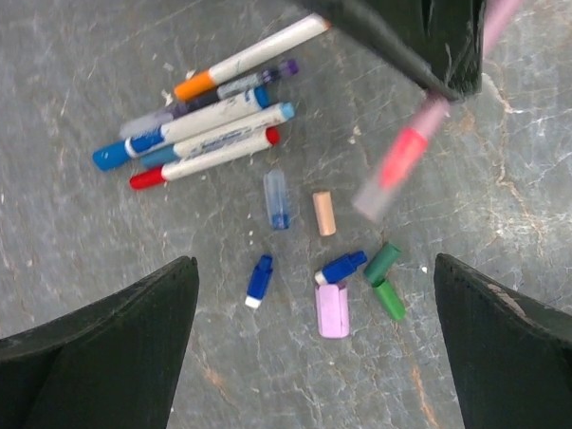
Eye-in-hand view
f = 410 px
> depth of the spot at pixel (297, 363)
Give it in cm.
33.2 cm.
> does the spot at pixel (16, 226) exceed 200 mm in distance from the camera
Yes.
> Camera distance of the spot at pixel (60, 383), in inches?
2.9 in.
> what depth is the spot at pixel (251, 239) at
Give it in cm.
31.9 cm.
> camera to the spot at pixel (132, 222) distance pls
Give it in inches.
13.5 in.
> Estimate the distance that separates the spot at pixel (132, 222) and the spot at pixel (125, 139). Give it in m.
0.068 m.
